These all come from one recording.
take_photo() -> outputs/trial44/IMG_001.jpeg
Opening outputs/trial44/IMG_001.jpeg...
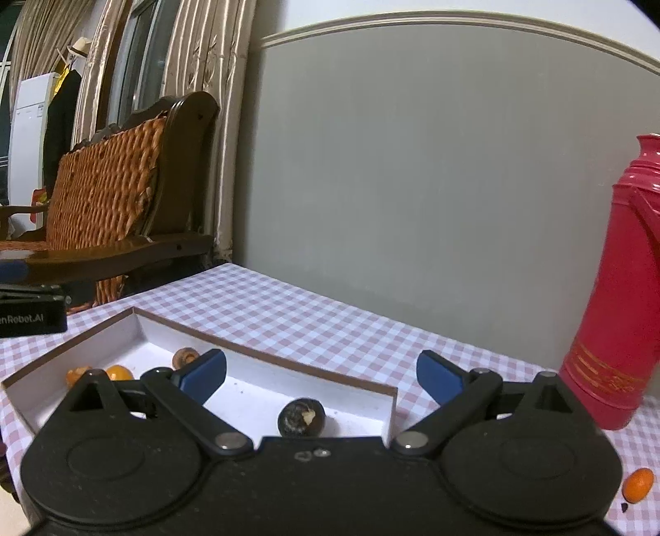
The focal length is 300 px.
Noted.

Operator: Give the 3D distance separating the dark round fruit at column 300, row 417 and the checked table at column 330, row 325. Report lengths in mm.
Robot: approximately 227 millimeters
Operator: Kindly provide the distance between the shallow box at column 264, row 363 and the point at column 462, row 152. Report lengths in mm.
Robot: approximately 413 millimeters
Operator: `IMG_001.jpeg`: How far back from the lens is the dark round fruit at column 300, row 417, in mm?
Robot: approximately 238 millimeters
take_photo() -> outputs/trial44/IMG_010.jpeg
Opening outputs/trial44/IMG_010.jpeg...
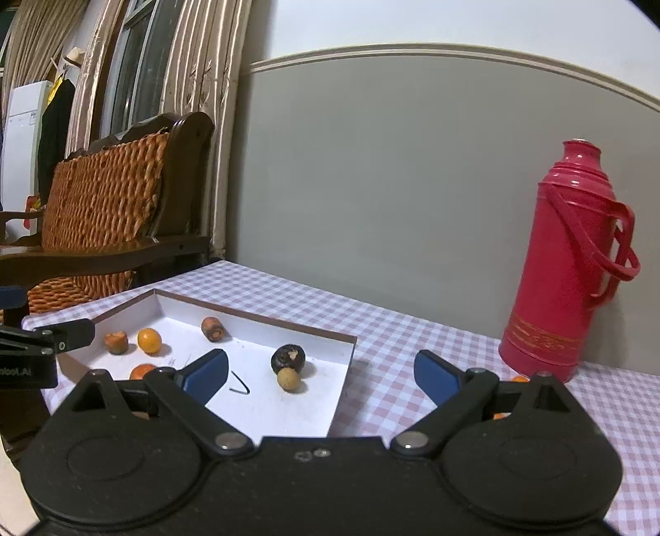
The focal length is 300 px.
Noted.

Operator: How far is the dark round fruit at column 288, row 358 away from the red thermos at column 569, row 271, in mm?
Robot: approximately 392 millimeters
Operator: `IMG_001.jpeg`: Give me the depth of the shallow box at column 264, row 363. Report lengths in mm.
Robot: approximately 293 millimeters
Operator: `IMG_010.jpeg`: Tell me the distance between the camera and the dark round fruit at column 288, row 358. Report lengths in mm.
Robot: approximately 350 millimeters
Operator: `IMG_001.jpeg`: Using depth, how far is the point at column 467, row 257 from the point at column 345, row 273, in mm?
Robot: approximately 231 millimeters
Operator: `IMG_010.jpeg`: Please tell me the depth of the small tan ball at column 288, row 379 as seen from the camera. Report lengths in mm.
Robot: approximately 323 millimeters
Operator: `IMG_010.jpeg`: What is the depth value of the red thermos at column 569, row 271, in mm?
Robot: approximately 320 millimeters
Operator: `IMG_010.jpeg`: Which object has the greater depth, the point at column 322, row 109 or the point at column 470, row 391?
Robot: the point at column 322, row 109
